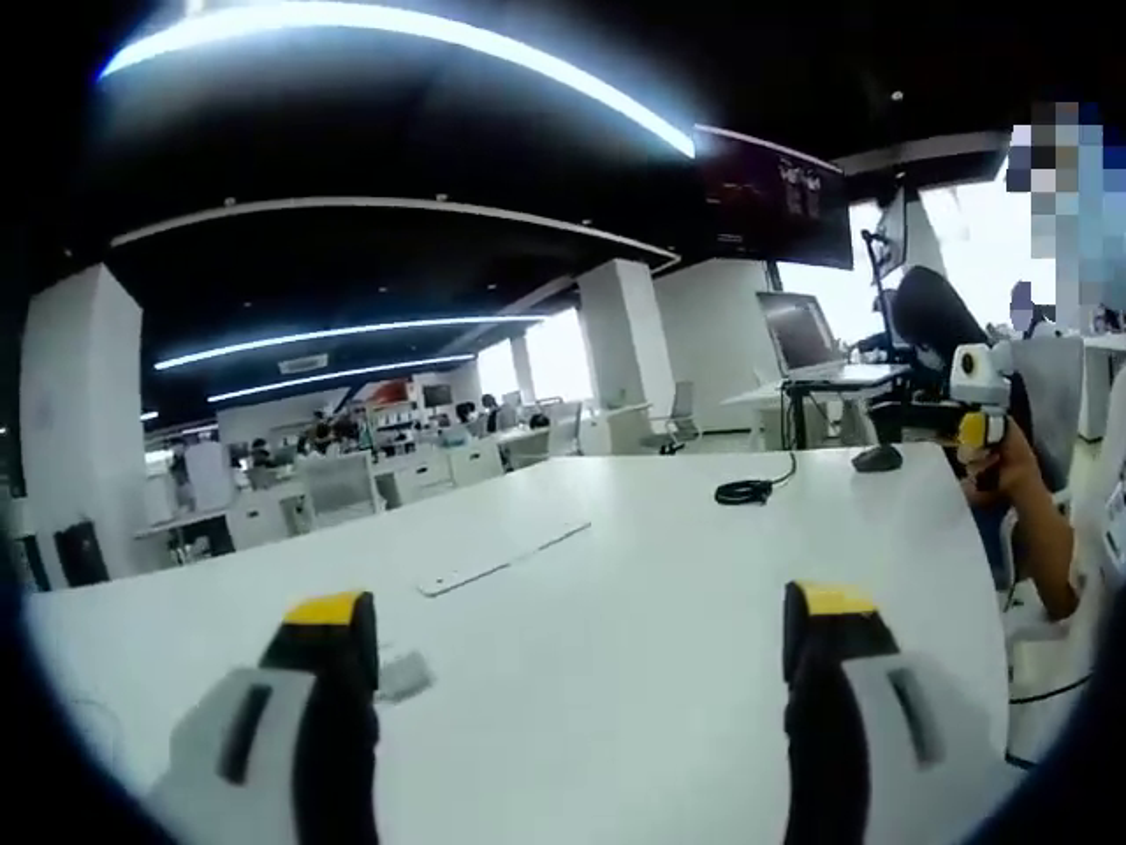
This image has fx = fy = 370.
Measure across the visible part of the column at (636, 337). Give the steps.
Physical size ≈ 99.7 cm
Opposite edges: (589, 346), (663, 333)
Size in the image = √((663 − 589)² + (346 − 333)²) = 75 px
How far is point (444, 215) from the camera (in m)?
2.819
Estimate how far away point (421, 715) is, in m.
0.199
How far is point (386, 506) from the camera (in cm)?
216.3
